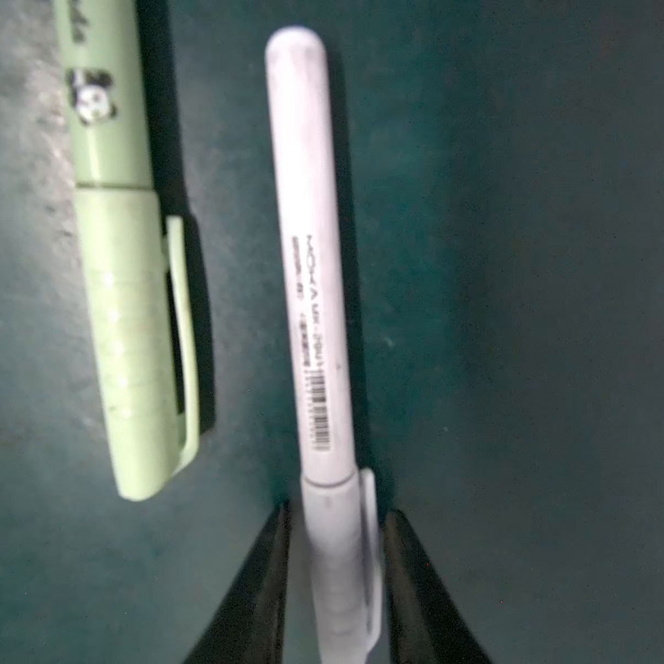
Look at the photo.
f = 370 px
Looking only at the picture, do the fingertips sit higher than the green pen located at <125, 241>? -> No
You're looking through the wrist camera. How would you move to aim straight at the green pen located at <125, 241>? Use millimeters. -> Left 36 millimeters and up 70 millimeters
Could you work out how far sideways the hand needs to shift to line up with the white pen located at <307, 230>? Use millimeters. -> Left 4 millimeters
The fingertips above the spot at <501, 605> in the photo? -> Yes
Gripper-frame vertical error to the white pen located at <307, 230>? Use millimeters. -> Up 71 millimeters
